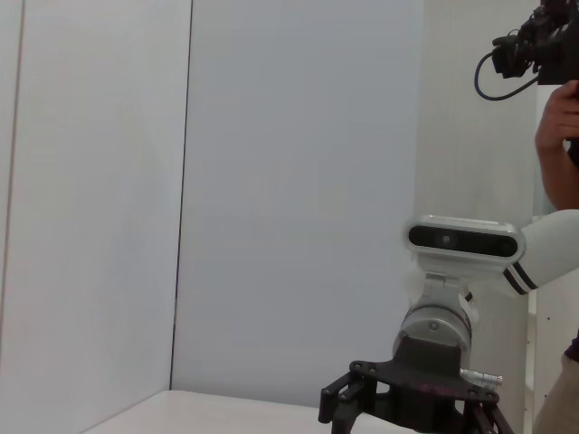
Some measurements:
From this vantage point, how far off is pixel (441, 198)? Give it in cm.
The depth of pixel (441, 198) is 167.2 cm.
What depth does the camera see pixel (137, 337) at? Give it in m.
From the viewpoint of this photo, pixel (137, 337) is 0.823 m away.
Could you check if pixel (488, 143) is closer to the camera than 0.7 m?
nope
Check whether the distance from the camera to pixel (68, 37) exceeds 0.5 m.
yep
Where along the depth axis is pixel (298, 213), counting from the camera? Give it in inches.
The range from the camera to pixel (298, 213) is 35.6 in.
